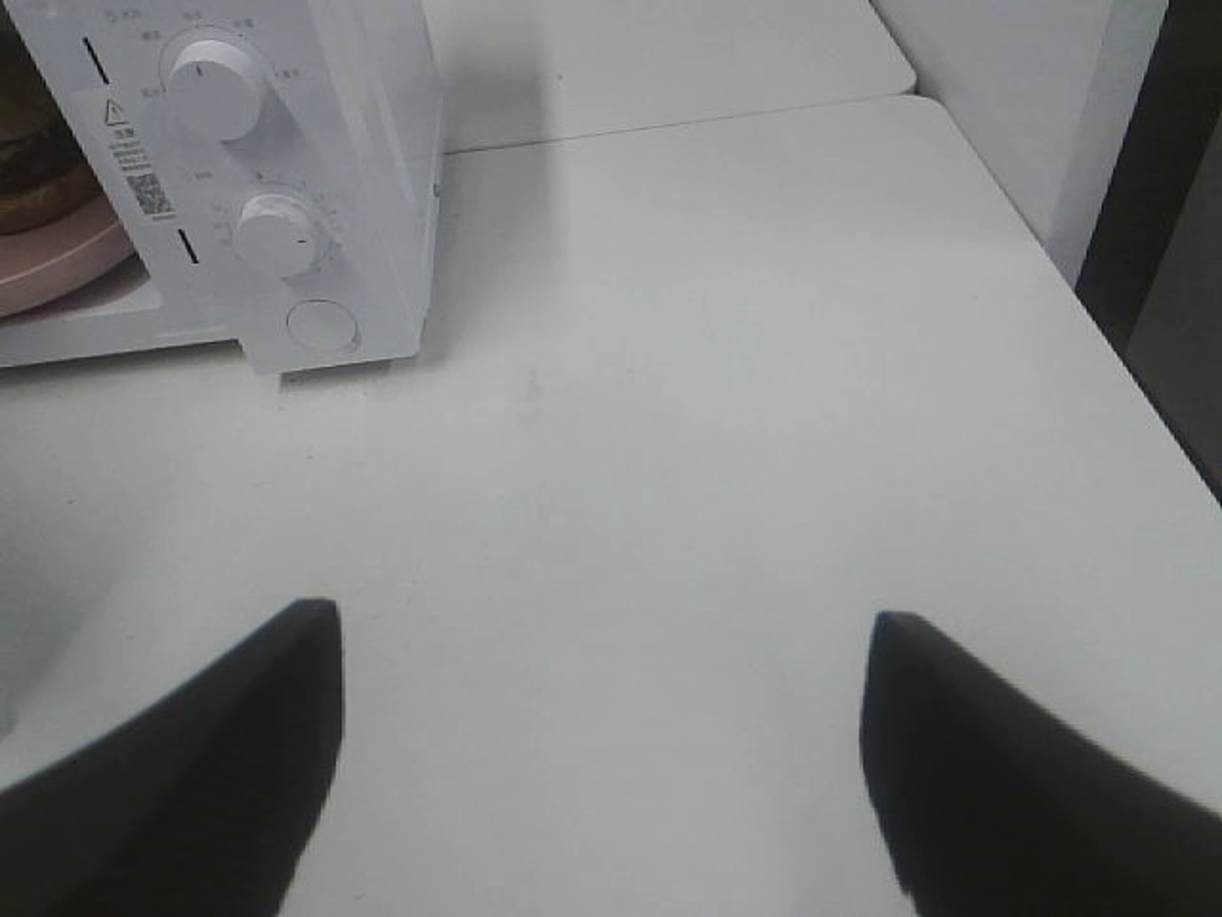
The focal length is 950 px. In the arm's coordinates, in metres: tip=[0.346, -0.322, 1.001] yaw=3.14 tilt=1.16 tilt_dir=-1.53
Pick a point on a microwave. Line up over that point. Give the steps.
Microwave: at (222, 163)
Where the gripper would land: below the picture
Error right in the picture ≈ -0.177 m
Error up in the picture ≈ 0.324 m
Picture right, in the arm's axes = (cos(yaw), sin(yaw)) = (cos(3.14), sin(3.14)) = (-1.000, 0.002)
Picture up, in the arm's axes = (-sin(yaw), cos(yaw)) = (-0.002, -1.000)
Move = error right * picture right + error up * picture up = -0.177 * (-1.000, 0.002) + 0.324 * (-0.002, -1.000) = (0.176, -0.324) m
Target = tip + move = (0.346, -0.322) + (0.176, -0.324) = (0.522, -0.646) m
Length of the move = sqrt(0.176^2 + (-0.324)^2) = 0.369 m
Lined up to begin with (within 0.02 m)? 0.369 >= 0.02, so no
